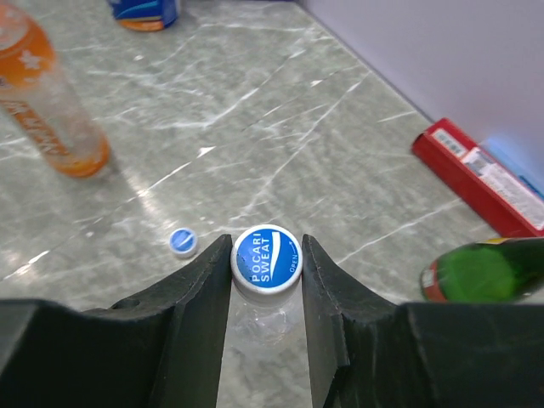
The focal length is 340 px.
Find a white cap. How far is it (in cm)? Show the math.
Location: (267, 252)
Endpoints: (266, 224), (266, 306)
Apparent size = 306 − 224 = 82 px
Physical size ≈ 3.3 cm
Depth = focal length × physical size / apparent size = 340 × 3.3 / 82 = 13.7 cm
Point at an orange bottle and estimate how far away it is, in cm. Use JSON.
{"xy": [38, 97], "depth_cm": 26.5}
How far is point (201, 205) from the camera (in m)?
0.392
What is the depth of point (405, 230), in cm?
41.5
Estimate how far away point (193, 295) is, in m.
0.083
